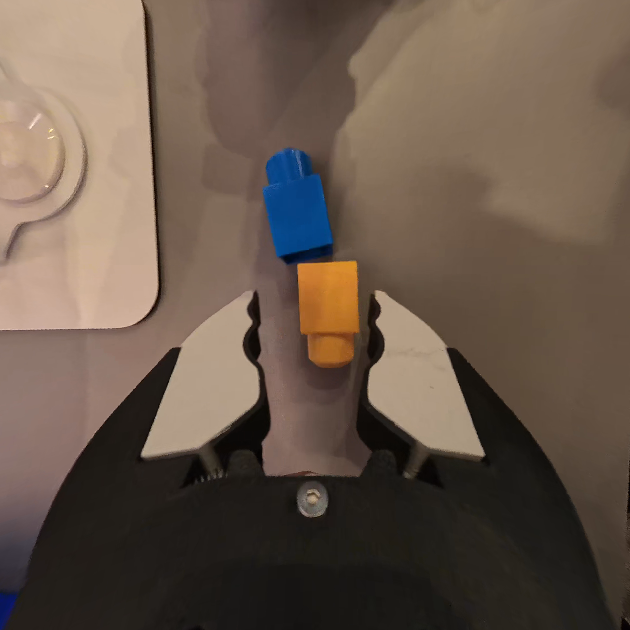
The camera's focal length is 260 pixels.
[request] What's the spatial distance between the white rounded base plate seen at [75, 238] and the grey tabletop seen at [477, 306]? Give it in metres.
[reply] Approx. 0.266 metres
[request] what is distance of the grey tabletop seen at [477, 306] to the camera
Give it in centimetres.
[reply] Approx. 16.6 centimetres
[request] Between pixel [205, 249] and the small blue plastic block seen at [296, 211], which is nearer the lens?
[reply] The small blue plastic block seen at [296, 211]
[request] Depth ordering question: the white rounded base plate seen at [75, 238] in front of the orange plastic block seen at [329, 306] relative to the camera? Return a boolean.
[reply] False
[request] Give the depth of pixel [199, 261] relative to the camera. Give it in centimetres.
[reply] Approx. 17.6 centimetres
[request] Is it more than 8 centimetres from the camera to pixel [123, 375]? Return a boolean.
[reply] True
